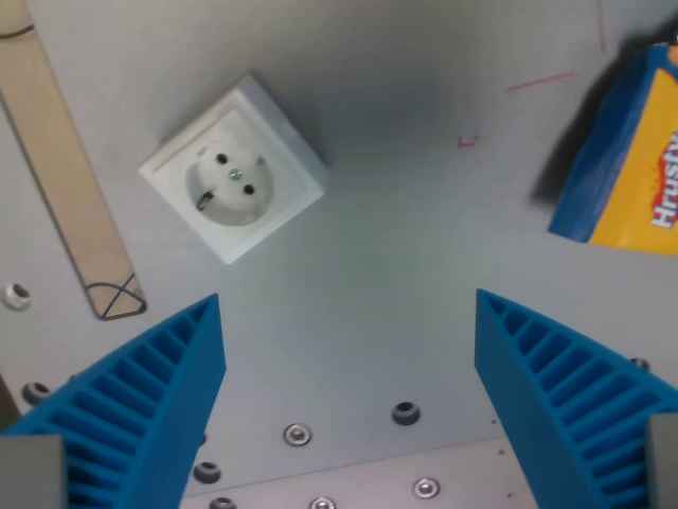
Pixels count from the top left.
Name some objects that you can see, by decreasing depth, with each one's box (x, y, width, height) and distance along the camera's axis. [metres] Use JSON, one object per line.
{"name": "wooden strip", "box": [0, 32, 146, 287], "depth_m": 0.326}
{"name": "blue yellow snack package", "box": [549, 46, 129, 208], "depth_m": 0.311}
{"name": "white power socket", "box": [140, 75, 187, 189], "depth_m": 0.307}

